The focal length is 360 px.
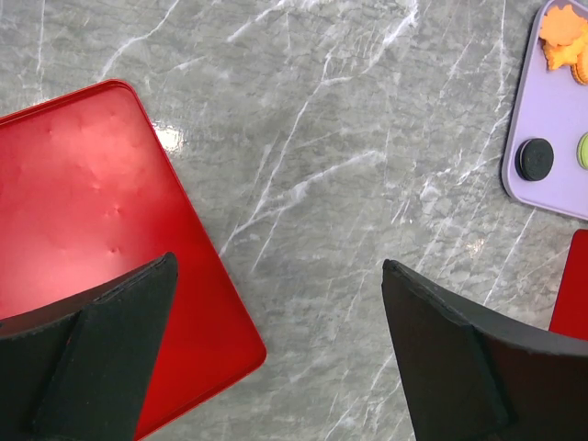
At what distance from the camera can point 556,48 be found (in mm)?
377

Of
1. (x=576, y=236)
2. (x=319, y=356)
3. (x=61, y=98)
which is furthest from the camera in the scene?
(x=576, y=236)

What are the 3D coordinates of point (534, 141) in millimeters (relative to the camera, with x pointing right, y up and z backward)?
(256, 86, -377)

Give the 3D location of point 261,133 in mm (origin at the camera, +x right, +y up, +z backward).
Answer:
(-25, 73, -293)

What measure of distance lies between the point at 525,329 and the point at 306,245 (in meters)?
0.241

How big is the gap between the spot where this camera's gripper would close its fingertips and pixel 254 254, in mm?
155

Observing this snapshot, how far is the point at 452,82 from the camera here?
35.2 centimetres

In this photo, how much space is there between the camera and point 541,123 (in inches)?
15.59

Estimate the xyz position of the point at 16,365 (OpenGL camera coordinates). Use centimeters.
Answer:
(-5.0, -2.6, -6.4)

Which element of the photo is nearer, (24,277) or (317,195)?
(24,277)

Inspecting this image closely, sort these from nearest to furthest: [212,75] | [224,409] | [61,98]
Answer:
1. [61,98]
2. [212,75]
3. [224,409]

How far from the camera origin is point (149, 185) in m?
0.267

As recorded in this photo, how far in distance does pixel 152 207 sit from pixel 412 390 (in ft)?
0.727

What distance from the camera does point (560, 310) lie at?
433 mm

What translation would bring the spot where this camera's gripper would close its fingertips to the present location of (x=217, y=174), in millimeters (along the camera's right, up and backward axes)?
(-54, 56, -135)

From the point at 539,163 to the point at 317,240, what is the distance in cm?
26.3

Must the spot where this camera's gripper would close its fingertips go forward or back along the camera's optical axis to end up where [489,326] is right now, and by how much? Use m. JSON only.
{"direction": "back", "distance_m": 0.070}

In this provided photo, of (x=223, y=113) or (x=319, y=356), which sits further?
(x=319, y=356)

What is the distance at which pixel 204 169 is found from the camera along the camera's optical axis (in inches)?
11.06

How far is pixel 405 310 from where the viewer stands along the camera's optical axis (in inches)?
4.66

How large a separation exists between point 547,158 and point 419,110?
0.164 metres

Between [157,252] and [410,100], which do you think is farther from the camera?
[410,100]

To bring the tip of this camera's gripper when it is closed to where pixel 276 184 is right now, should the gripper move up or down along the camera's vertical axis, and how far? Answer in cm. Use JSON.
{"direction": "up", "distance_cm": 5.0}

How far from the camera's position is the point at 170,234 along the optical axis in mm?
275

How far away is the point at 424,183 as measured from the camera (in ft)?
1.158

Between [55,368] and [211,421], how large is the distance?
10.58 inches

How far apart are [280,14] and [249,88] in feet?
0.218
